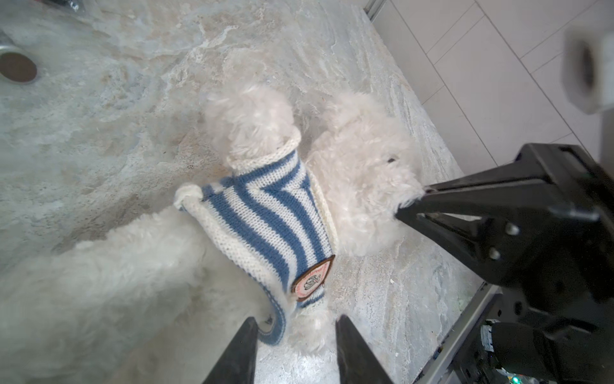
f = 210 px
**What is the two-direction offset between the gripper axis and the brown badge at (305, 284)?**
right: 0.8 centimetres and down: 2.7 centimetres

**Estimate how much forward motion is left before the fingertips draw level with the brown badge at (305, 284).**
5.0 centimetres

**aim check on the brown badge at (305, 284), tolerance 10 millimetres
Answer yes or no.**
no

